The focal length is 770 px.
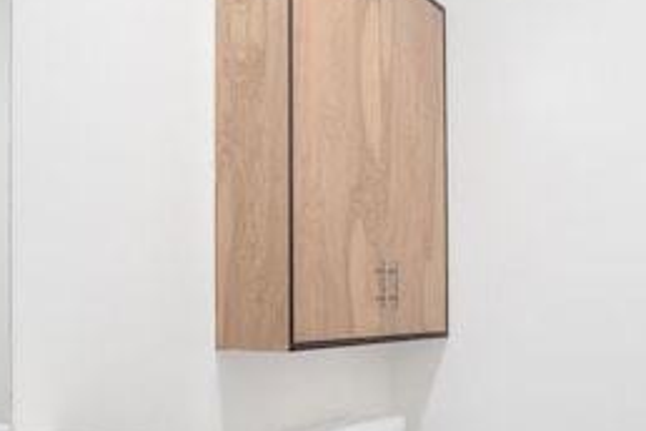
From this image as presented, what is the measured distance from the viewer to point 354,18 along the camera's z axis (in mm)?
2148

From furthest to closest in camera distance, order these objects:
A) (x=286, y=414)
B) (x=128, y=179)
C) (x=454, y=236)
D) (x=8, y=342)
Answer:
(x=454, y=236), (x=286, y=414), (x=128, y=179), (x=8, y=342)

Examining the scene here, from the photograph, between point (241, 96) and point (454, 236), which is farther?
point (454, 236)

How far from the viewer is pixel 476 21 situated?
263cm

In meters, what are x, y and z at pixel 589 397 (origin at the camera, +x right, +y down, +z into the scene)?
(0.82, 0.56, 2.30)

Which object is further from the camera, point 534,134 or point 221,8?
point 534,134

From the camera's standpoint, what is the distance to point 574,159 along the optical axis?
2.40m

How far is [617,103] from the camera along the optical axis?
2.34 meters

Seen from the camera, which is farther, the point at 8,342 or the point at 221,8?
the point at 221,8

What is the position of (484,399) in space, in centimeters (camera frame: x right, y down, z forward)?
(53, 61, 248)

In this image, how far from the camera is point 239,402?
2008 millimetres

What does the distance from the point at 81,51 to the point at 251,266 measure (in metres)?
0.62

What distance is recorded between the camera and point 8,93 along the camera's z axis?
154 centimetres

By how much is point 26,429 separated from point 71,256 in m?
0.36

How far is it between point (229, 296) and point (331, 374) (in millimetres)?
588

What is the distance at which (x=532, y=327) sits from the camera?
7.93ft

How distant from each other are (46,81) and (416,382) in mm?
1601

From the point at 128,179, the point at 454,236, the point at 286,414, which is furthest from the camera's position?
the point at 454,236

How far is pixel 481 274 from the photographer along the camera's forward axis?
99.5 inches

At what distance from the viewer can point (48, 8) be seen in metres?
1.62

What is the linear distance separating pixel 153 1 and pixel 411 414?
158 cm

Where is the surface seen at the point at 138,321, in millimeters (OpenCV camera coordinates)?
(-421, 249, 1740)

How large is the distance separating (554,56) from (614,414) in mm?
1121
